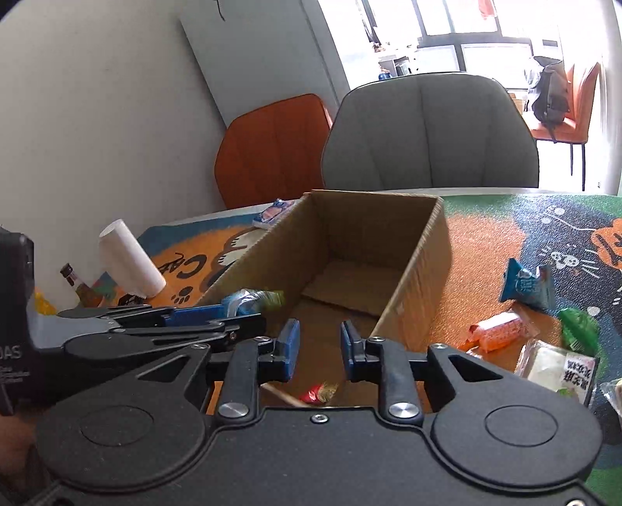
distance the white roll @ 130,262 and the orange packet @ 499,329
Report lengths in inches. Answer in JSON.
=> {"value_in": 19.8}
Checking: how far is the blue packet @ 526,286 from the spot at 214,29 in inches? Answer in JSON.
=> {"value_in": 43.2}
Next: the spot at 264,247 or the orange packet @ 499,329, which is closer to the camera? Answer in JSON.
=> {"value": "orange packet @ 499,329"}
